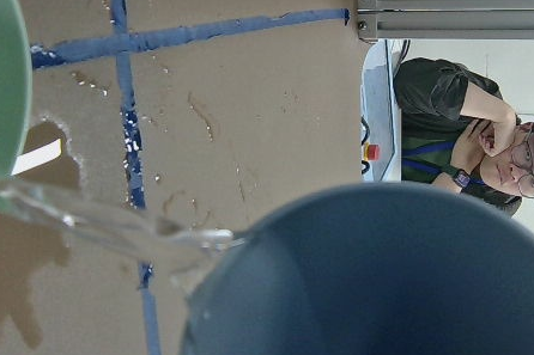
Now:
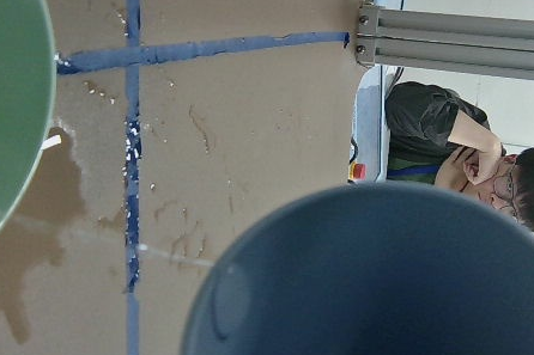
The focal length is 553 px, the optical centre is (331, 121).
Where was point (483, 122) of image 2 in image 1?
[495, 92]
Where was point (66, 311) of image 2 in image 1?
[78, 312]
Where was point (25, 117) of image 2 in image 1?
[3, 107]
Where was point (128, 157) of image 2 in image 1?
[128, 149]
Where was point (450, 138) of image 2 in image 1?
[463, 111]
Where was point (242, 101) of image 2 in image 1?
[243, 85]
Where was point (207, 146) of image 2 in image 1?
[211, 133]
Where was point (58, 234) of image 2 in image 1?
[61, 233]
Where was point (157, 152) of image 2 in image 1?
[158, 142]
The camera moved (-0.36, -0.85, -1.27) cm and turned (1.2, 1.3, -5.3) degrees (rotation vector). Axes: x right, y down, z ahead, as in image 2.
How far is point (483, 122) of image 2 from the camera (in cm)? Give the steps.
Match in image 1: (495, 92)
Lens distortion: small
Without the rotation = (495, 92) rotated by (-1.2, -1.3, 5.3) degrees = (483, 118)
Parallax in y = 118 - 122 = -4 px, too small to triangulate
Depth: about 139.5 cm
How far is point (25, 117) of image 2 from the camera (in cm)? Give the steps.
Match in image 1: (3, 107)
Lens distortion: small
Without the rotation = (3, 107) rotated by (-1.2, -1.3, 5.3) degrees = (-12, 87)
Parallax in x = -12 - 25 = -37 px
Pixels from centre = -12 - 331 = -343 px
Depth = (focal length * move right - pixels from centre * move ahead) / parallax = (553 * (-0.36) - (-343) * (-1.27)) / (-37) = (-199.08 - 435.61) / (-37) = -634.69 / (-37) = 17.2 cm
